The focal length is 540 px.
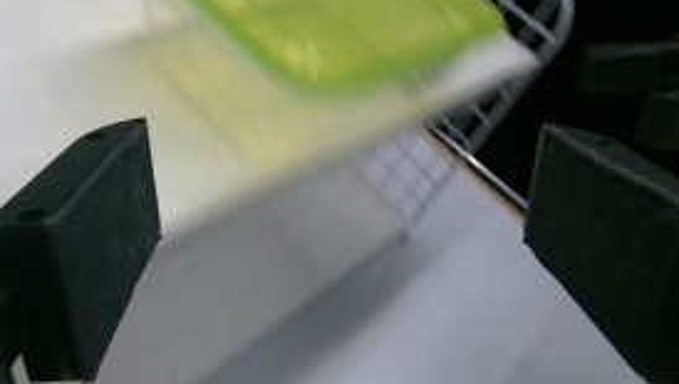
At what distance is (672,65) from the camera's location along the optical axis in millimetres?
278

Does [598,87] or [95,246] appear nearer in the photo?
[95,246]

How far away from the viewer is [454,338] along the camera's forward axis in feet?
1.500

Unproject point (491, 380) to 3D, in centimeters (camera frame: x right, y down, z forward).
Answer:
(12.1, 15.0, 44.4)

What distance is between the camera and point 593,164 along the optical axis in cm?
9.1

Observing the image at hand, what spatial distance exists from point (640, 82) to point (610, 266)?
234mm

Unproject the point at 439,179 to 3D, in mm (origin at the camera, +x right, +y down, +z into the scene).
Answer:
(109, -14, 596)

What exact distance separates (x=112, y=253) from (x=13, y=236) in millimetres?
19

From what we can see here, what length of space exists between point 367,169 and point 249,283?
199 mm

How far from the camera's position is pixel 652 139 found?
0.230 metres

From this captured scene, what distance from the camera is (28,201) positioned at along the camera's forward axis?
71 millimetres

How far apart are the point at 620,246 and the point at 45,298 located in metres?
0.084

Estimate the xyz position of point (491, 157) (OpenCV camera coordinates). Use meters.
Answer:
(0.194, -0.045, 0.701)

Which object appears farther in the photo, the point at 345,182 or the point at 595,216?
the point at 345,182

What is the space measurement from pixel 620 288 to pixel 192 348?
311 millimetres

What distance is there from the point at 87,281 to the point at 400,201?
0.471 meters

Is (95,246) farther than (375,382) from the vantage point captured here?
No

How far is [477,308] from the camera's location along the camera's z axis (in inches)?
19.24

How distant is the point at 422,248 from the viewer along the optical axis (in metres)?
0.510

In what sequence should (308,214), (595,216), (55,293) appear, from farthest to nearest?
(308,214)
(595,216)
(55,293)

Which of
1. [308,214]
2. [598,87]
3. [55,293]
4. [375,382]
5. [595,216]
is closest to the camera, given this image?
[55,293]

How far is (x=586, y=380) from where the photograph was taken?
48.9 cm

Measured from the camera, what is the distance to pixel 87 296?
0.249 ft
